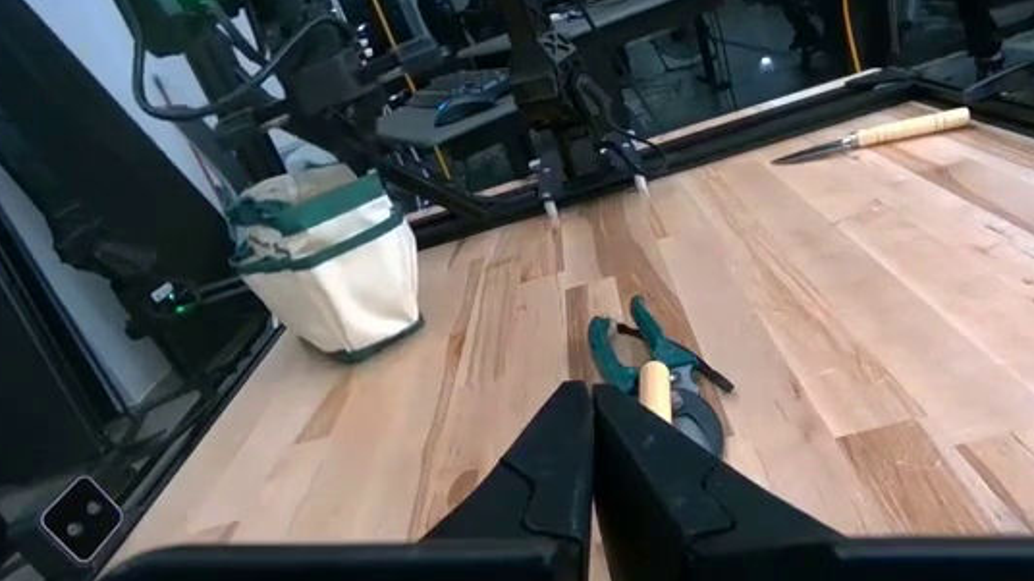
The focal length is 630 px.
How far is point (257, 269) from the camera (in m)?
0.514
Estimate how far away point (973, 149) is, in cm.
52.8
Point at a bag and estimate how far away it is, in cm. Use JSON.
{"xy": [323, 259], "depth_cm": 49.1}
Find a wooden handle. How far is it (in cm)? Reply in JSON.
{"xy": [948, 120], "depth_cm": 57.4}
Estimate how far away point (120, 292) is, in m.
0.805
